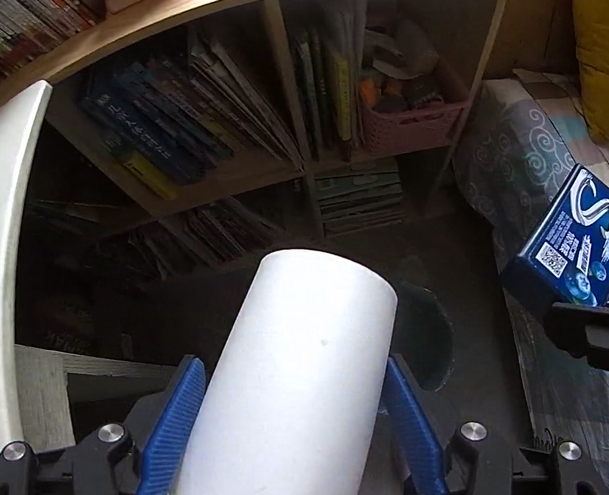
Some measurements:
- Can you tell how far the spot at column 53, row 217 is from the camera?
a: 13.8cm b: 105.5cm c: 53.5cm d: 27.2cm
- c
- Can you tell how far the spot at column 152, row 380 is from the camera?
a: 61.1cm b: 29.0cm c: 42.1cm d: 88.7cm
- a
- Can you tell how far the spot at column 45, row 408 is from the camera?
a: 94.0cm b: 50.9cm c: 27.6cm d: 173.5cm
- c
